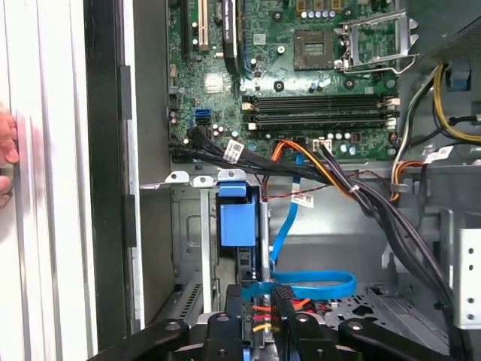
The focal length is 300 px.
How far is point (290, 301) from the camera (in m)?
0.137
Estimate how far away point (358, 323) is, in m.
0.109
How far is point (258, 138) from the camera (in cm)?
32.1
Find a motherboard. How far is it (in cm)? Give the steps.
Location: (258, 78)
Endpoints: (169, 80), (396, 80)
Size in the image = 396 − 169 = 227 px
Physical size ≈ 24.4 cm
Depth = focal length × physical size ÷ size in the image = 300 × 24.4 ÷ 227 = 32.2 cm
